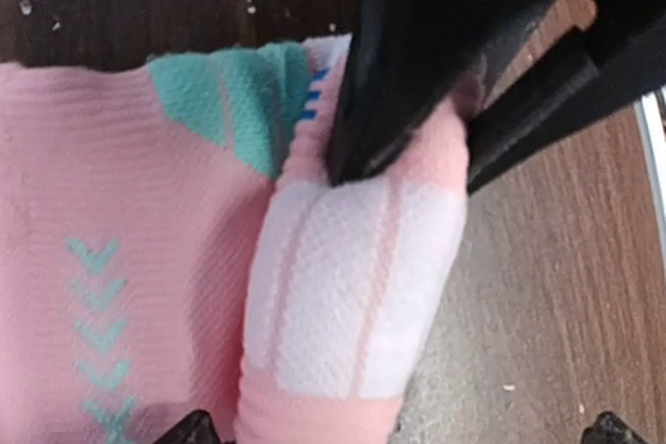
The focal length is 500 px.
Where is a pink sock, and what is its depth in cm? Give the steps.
Pixel: (353, 259)
Edges: (256, 254), (433, 314)
Size in the image = sqrt((433 - 256)^2 + (314 - 254)^2) = 187 px
Physical size: about 3.5 cm
Depth = focal length * physical size / size in the image = 500 * 3.5 / 187 = 9.4 cm
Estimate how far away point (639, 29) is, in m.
0.066
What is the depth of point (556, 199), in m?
0.156
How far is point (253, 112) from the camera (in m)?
0.104
